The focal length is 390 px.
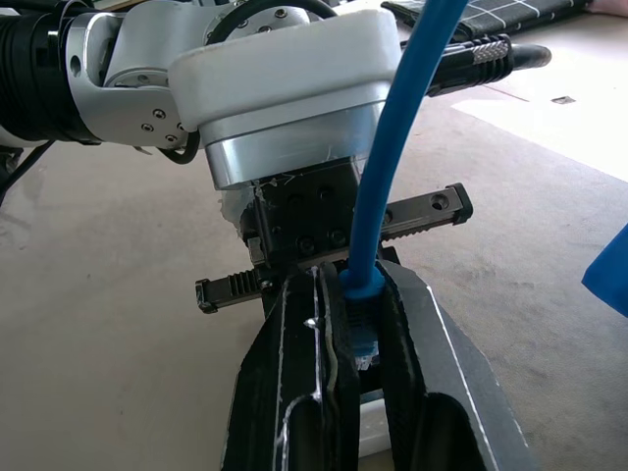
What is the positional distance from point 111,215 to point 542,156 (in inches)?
10.77

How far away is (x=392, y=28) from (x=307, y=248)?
6.3cm

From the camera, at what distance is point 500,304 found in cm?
16.0

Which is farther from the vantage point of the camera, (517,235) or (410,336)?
(517,235)

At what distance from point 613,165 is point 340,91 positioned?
20.0cm

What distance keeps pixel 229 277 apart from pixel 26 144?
131 millimetres

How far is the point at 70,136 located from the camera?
0.589 ft

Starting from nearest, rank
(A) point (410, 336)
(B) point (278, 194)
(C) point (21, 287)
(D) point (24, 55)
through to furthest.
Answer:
(A) point (410, 336)
(B) point (278, 194)
(D) point (24, 55)
(C) point (21, 287)

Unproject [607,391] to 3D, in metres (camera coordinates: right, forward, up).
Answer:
(0.100, 0.129, -0.052)

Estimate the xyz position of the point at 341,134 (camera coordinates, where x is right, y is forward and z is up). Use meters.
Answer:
(0.008, 0.091, 0.024)

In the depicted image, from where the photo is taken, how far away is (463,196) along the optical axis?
0.131 metres

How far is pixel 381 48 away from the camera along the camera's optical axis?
0.278 ft

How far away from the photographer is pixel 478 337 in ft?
0.492

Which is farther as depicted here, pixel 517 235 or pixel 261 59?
pixel 517 235

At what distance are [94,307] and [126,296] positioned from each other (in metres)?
0.017

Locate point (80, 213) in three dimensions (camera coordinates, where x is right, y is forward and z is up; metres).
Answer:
(-0.160, 0.269, 0.016)

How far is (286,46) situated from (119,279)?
17.3cm

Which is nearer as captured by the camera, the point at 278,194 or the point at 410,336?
the point at 410,336

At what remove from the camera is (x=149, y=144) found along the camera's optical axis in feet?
0.586

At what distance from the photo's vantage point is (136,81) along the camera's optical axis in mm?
159

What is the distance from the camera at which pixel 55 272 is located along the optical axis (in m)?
0.226

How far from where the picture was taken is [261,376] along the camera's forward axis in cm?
6.2

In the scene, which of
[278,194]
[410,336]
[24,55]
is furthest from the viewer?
[24,55]
